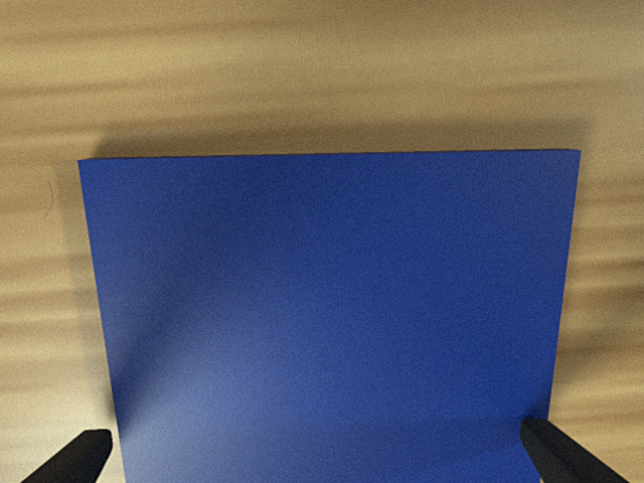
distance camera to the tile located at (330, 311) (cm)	8
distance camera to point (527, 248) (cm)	8
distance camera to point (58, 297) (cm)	9
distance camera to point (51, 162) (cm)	8
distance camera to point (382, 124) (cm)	8
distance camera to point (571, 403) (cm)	10
